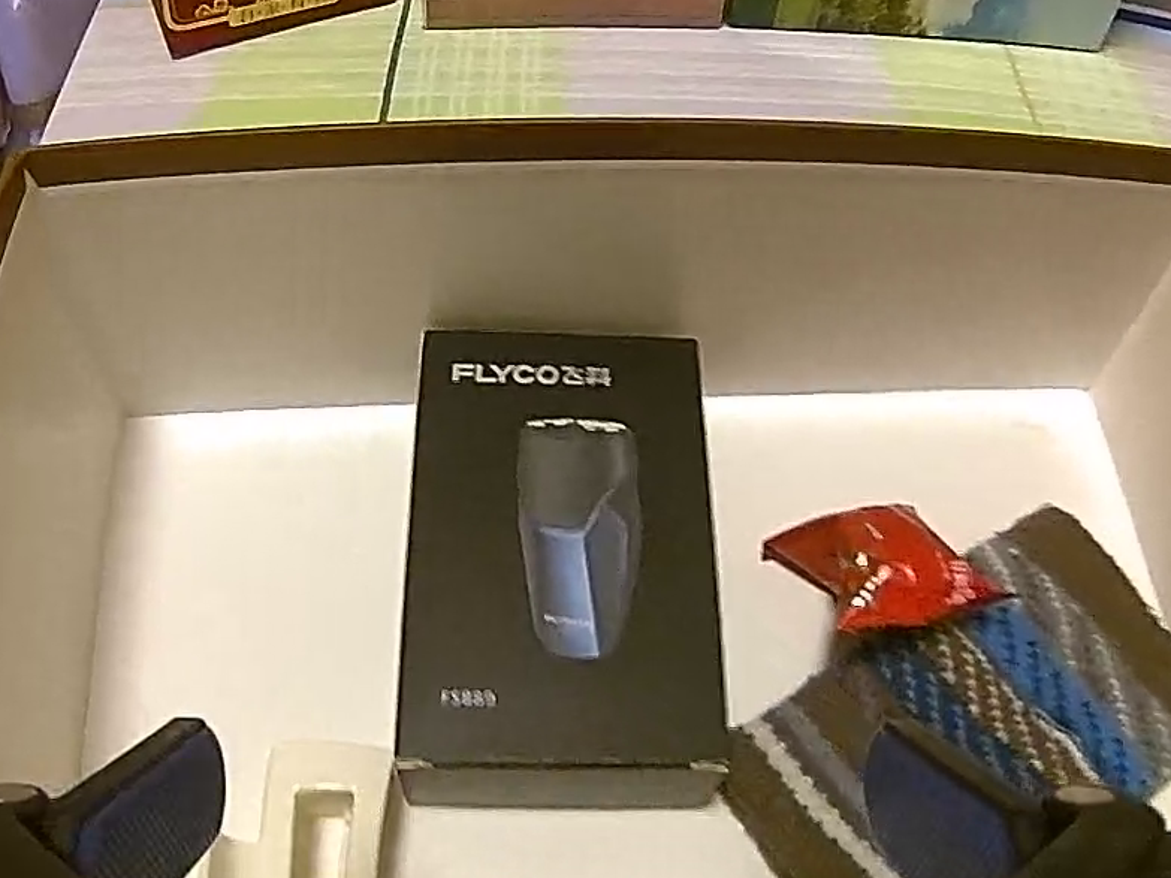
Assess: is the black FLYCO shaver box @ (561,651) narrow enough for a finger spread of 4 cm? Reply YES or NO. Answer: NO
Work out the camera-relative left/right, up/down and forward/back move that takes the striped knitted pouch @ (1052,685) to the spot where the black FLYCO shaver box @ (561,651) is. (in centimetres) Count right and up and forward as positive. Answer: [-13.7, +1.8, -2.1]
